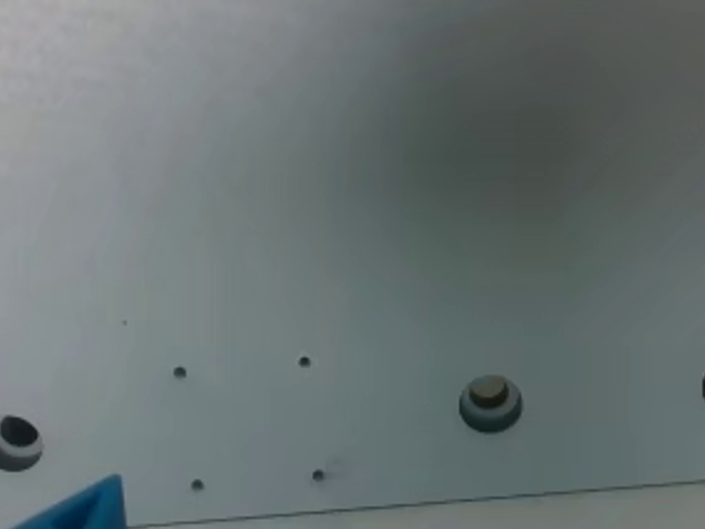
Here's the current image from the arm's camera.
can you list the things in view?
a smooth grey surface, several small holes, two bigger round holes, a thin dark line along the bottom with a paler strip below it, and a pointed blue piece at the edge.
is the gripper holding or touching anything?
nothing that can be seen
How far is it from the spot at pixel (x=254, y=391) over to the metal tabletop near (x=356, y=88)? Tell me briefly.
~11.2 cm
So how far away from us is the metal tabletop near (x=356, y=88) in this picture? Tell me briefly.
About 48.0 cm from the camera.
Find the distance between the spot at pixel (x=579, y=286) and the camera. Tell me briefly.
50.3 cm from the camera.
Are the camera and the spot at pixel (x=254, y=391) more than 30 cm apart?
yes
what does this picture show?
a close view of a plain grey surface with a few small dark holes and two larger round recessed holes, plus a bit of something blue poking in at the bottom left corner.
